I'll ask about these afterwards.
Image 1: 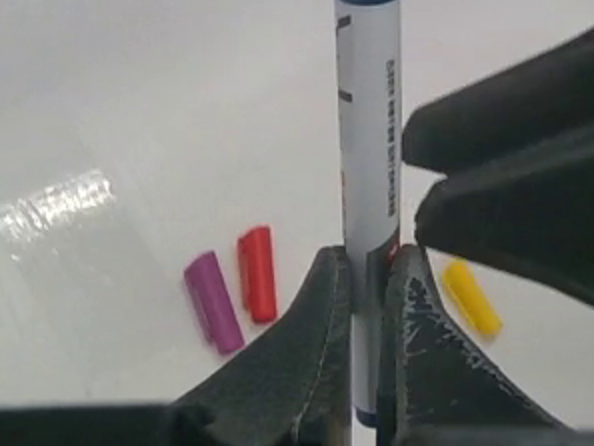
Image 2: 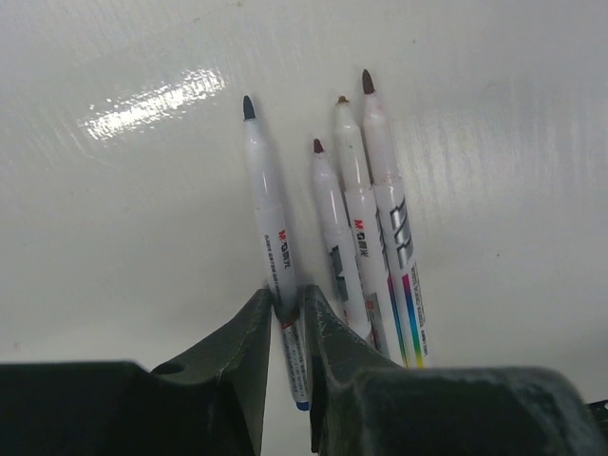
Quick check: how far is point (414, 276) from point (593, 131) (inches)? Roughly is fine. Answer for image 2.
3 in
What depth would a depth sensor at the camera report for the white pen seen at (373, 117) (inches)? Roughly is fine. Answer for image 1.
5 in
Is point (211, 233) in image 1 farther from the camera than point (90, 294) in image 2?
Yes
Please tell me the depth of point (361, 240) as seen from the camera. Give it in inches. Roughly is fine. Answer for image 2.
5 in
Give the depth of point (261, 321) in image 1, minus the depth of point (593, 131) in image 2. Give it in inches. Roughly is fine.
9 in
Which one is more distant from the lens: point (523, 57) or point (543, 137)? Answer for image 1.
Point (523, 57)
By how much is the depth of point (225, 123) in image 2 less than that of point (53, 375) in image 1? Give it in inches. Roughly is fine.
7 in
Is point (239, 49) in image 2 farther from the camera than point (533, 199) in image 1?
No
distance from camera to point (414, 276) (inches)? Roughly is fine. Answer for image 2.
5 in
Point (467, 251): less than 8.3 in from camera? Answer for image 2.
Yes
